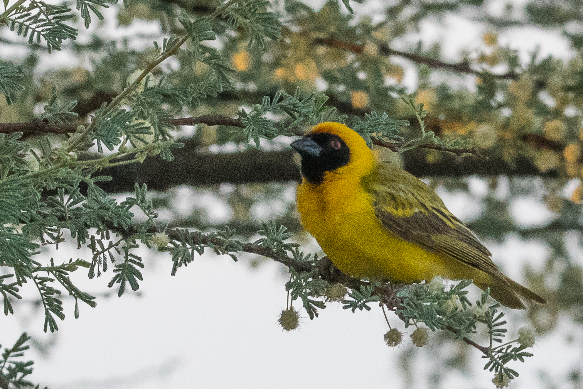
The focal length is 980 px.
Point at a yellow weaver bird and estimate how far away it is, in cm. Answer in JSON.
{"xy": [387, 220], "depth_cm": 40.2}
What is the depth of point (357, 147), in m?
0.420
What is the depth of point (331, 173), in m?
0.415
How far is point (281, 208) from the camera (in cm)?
58.3
